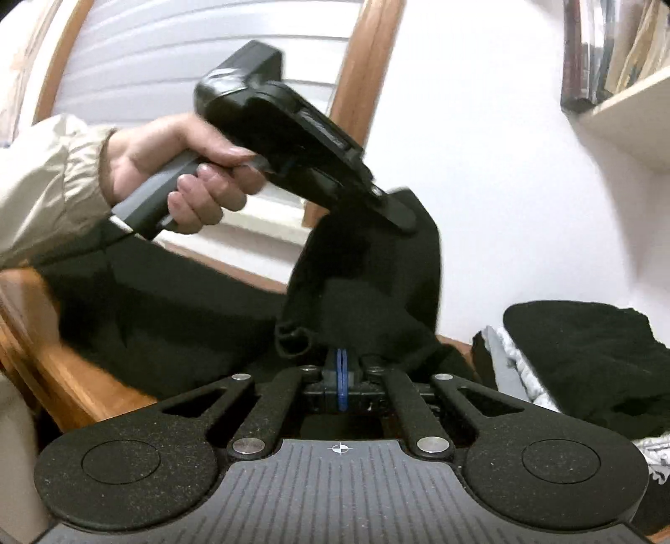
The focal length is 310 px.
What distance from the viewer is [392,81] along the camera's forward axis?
459 millimetres

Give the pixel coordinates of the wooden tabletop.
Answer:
[76, 376]

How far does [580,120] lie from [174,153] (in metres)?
0.62

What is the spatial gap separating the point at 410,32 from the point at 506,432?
24.28 inches

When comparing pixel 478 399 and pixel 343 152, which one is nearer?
pixel 478 399

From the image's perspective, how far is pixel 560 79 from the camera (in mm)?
386

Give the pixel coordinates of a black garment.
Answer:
(369, 301)

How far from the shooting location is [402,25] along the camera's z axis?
1.396 feet

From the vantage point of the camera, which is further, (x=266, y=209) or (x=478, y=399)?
(x=266, y=209)

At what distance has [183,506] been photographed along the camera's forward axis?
3.8cm

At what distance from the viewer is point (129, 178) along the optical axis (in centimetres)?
16.8

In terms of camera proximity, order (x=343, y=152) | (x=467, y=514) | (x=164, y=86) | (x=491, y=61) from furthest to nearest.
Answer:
(x=164, y=86) > (x=491, y=61) > (x=343, y=152) > (x=467, y=514)

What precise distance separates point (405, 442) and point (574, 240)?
569 mm

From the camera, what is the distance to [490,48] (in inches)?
16.06

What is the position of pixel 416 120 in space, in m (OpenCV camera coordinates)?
(0.121, -0.272, 0.469)

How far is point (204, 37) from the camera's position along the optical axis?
1.762 feet

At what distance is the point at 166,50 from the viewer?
22.10 inches

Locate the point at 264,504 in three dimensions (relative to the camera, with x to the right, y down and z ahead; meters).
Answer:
(-0.013, 0.037, 0.041)

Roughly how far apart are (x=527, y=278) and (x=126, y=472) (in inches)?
22.58
